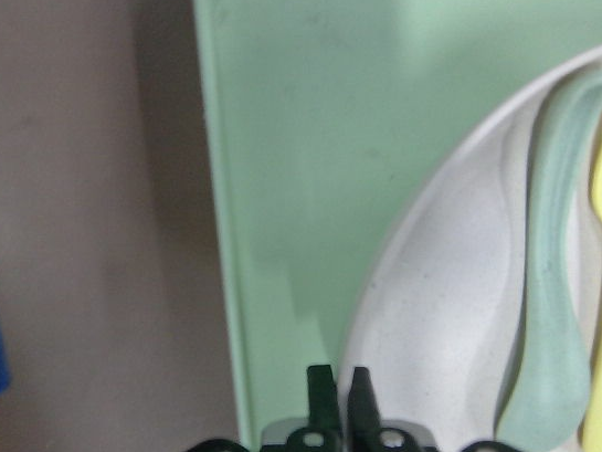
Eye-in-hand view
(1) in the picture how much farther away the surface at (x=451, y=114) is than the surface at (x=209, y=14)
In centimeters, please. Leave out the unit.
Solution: 3.6
